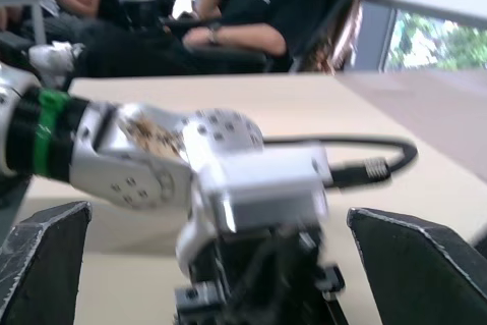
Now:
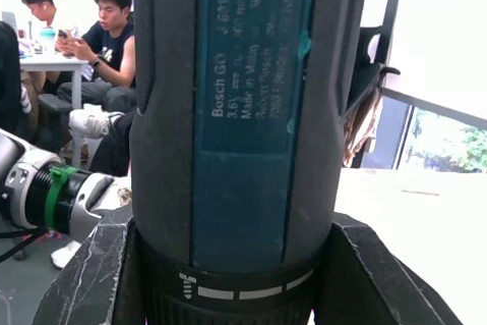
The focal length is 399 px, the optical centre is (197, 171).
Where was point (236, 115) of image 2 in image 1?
moved
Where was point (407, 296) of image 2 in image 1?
on the gripper
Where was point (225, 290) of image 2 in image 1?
moved
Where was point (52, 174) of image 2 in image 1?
moved
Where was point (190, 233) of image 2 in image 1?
moved
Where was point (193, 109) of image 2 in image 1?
moved
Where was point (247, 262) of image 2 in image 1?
moved
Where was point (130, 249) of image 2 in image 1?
on the gripper
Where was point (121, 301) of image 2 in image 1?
on the gripper
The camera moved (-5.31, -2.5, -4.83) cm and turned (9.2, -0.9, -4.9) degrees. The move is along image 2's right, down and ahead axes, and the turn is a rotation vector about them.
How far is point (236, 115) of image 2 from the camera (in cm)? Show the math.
Match in image 1: it moved, so can't triangulate
Depth: about 6.0 cm
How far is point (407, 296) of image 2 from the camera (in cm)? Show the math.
Match in image 1: it moves with the camera, so can't triangulate
Depth: about 6.2 cm
